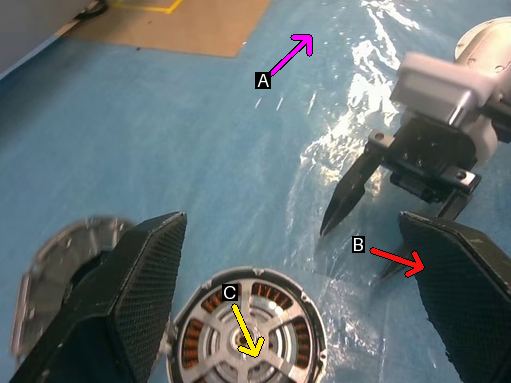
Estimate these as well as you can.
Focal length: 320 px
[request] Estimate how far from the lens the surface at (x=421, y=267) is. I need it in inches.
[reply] Roughly 3.5 inches.
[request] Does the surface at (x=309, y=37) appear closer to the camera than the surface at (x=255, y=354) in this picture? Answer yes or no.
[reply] no
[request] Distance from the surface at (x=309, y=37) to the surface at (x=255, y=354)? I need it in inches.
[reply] Approximately 15.7 inches.
